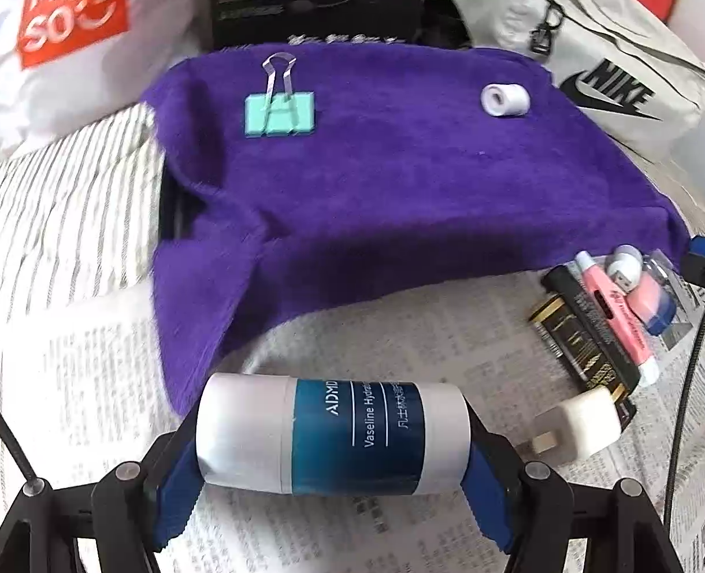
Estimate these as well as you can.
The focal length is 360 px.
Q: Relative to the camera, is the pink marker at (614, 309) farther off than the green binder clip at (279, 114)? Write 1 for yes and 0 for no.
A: 0
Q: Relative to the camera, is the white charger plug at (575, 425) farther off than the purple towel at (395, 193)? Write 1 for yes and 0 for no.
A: 0
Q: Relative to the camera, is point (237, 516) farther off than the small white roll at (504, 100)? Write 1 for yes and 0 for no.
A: 0
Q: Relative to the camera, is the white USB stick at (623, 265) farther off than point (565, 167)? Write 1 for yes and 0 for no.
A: 0
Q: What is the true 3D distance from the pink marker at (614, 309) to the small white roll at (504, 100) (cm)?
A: ~18.7 centimetres.
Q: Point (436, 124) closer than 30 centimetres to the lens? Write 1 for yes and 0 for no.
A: 1
